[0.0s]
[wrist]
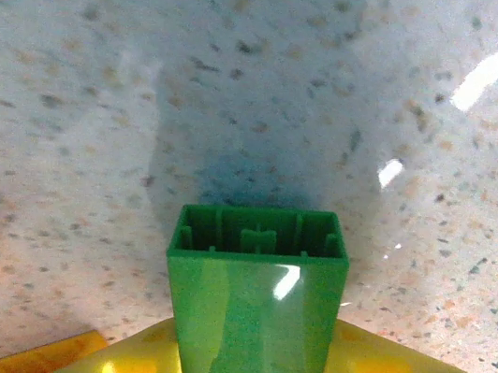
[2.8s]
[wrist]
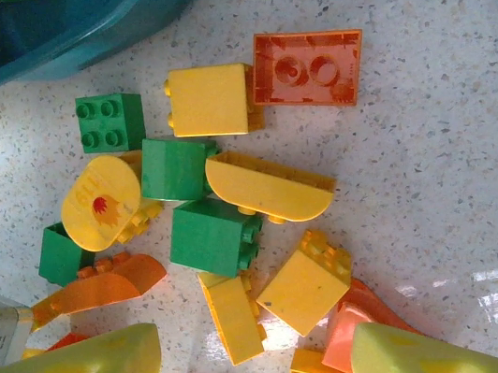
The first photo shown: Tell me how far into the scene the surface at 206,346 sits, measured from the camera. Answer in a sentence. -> From where the picture was taken, the surface at 206,346 is about 2.9 in away.
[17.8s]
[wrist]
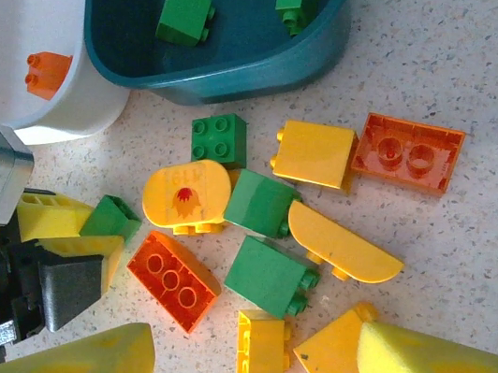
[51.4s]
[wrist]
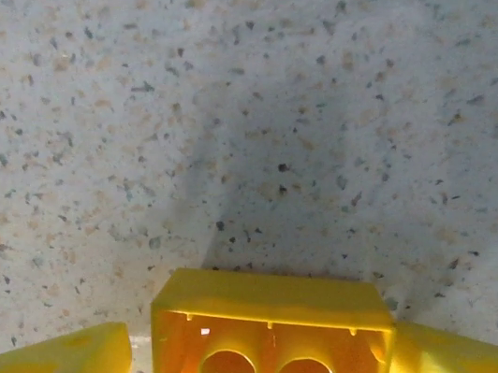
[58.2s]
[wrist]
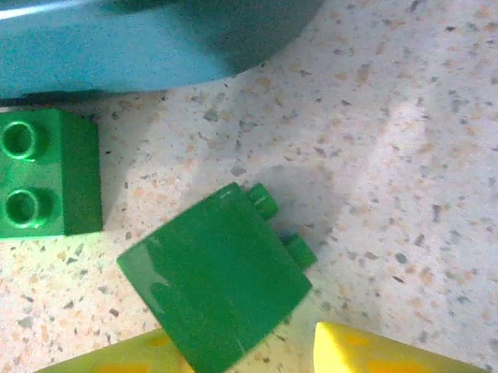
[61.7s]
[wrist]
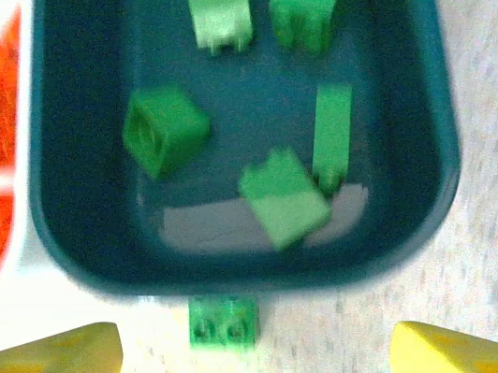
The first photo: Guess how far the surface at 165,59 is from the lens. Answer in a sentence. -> Relative to the camera, the surface at 165,59 sits at a depth of 2.7 in.
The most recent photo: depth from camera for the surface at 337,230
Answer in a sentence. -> The depth of the surface at 337,230 is 7.2 in.
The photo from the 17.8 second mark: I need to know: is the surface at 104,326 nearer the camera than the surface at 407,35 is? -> No.
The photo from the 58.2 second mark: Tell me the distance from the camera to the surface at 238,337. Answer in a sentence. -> The distance from the camera to the surface at 238,337 is 3.0 in.
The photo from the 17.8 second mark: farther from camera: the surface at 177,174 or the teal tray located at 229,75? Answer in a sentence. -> Ranking the surface at 177,174 and the teal tray located at 229,75 by depth, the farther comes out as the surface at 177,174.
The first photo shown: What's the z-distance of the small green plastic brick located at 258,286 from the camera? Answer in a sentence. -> In camera coordinates, the small green plastic brick located at 258,286 has a depth of 2.7 in.
